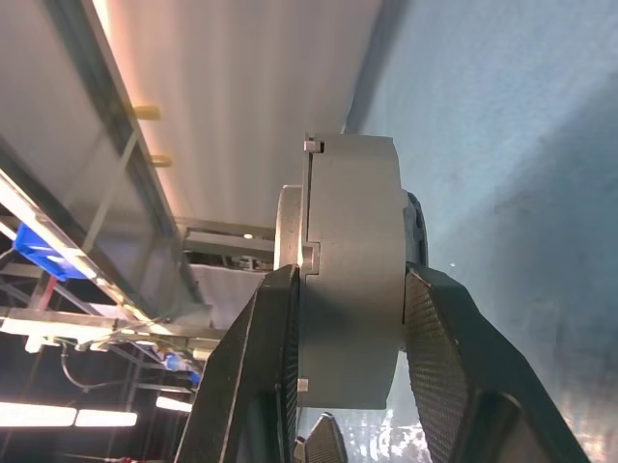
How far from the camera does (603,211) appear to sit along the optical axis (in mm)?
120

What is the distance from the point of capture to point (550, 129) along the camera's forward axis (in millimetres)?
152

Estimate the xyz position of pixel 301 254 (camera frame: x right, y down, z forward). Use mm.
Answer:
(-1, 5, 92)

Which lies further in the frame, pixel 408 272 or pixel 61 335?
pixel 61 335

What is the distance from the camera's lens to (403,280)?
89 mm

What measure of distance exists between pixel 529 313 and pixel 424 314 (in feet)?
0.306

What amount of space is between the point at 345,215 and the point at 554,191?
99mm

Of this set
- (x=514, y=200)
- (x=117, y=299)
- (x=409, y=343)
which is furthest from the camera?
(x=117, y=299)

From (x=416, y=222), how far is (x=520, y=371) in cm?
5.9

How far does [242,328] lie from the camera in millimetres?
72

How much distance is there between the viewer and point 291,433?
71 mm

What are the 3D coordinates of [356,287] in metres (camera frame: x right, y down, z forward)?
(0.012, 0.013, 0.089)

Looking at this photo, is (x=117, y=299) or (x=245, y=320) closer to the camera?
(x=245, y=320)

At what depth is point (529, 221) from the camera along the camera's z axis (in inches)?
6.10

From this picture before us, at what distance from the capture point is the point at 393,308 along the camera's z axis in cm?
8.9

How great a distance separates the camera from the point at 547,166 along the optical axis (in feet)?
0.490

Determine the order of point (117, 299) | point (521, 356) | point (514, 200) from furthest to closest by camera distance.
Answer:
point (117, 299)
point (514, 200)
point (521, 356)

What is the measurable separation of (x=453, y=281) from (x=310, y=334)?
3.5 centimetres

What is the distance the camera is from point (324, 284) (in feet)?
0.293

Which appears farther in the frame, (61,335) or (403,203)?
(61,335)

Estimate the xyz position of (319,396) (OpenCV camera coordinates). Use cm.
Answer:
(0.4, 4.4, 10.1)

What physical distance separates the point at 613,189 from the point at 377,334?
0.092 m
